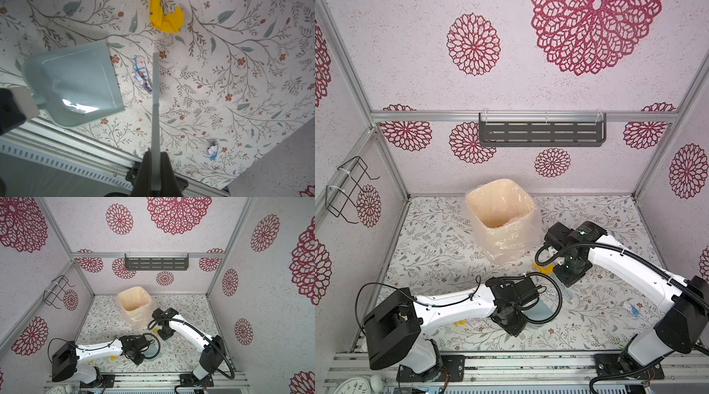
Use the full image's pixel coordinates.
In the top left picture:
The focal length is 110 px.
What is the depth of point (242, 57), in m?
0.22
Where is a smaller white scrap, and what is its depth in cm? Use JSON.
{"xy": [213, 152], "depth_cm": 29.6}
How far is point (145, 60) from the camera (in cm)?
20.7
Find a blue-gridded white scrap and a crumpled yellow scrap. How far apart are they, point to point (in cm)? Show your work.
Blue-gridded white scrap: pixel (141, 73), depth: about 21.6 cm
Crumpled yellow scrap: pixel (166, 18), depth: about 18.1 cm
Difference across the image: about 8.9 cm
Depth difference = 21.6 - 18.1 = 3.5 cm
Distance = sqrt(difference across the image^2 + depth difference^2) = sqrt(8.9^2 + 3.5^2) = 9.6 cm
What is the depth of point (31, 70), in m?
0.16
